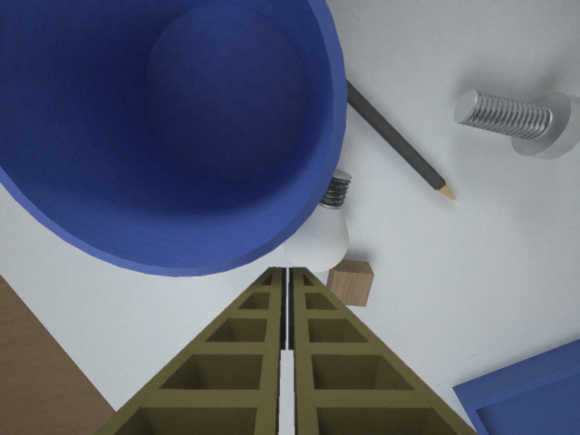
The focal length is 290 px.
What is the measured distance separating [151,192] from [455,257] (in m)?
0.18

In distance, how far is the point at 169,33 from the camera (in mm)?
136

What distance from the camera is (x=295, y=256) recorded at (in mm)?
150

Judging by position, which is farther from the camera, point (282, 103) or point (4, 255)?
point (4, 255)

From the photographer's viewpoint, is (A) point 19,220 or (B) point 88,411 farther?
(B) point 88,411

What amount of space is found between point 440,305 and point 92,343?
0.25 m

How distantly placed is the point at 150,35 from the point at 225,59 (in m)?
0.03

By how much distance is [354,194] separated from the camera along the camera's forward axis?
0.567ft

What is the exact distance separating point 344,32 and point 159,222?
0.397 feet

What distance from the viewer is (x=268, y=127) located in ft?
0.50

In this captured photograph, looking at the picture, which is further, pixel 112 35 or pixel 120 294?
pixel 120 294

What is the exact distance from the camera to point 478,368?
232 millimetres

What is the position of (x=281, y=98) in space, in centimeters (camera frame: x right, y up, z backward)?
(-0.4, 6.0, -14.8)

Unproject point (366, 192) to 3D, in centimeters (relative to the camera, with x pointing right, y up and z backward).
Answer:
(4.5, 1.5, -17.2)

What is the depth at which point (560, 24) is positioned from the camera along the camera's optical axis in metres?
0.14

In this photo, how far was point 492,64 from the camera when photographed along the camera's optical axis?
14.6 cm

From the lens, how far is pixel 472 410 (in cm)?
22.6
